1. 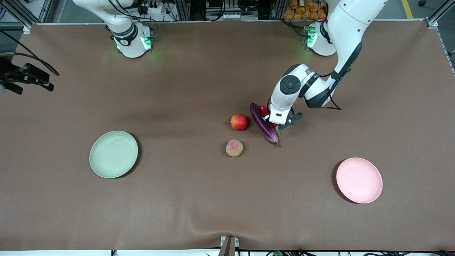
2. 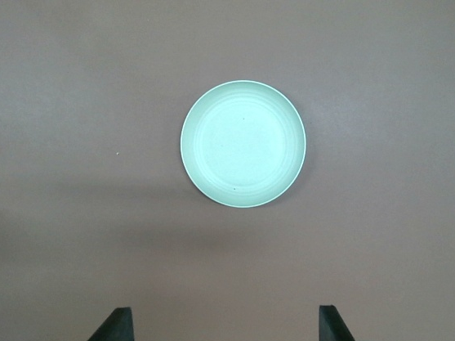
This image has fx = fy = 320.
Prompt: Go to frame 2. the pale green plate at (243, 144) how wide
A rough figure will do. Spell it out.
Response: twenty-three centimetres

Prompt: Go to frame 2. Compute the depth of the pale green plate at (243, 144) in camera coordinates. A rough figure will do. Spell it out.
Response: fifty-eight centimetres

